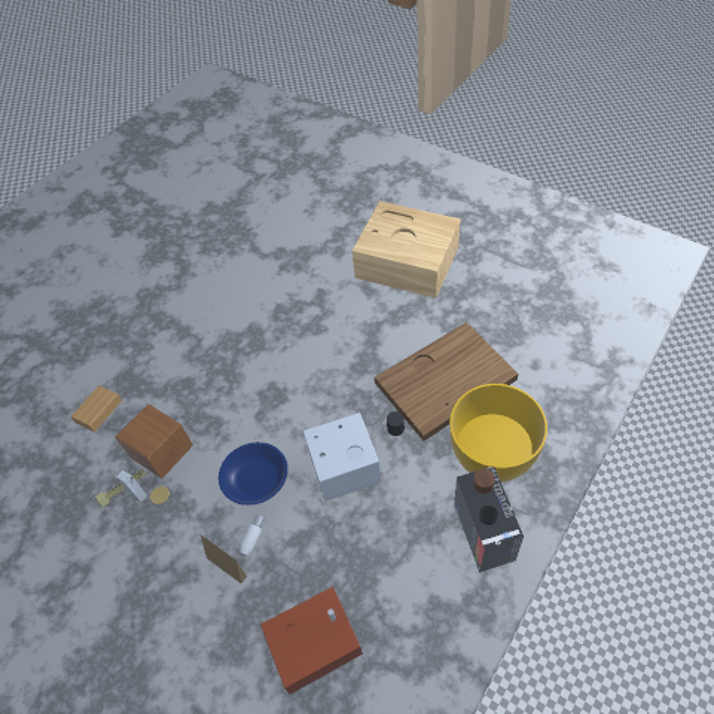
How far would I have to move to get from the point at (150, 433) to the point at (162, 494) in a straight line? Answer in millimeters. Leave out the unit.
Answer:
73
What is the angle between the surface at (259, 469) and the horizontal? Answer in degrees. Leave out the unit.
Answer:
1
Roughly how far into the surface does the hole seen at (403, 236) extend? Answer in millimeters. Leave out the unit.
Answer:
6
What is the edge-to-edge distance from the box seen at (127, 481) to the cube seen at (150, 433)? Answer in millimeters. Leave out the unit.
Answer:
24
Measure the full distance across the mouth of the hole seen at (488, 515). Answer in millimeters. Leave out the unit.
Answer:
21
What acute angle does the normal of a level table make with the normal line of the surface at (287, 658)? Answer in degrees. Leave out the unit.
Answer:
0
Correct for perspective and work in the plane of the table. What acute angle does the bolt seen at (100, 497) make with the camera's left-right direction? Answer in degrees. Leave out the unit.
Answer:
39
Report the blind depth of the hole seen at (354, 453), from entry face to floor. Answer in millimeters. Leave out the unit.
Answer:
3
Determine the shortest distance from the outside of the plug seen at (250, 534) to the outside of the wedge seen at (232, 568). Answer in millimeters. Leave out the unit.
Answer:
13
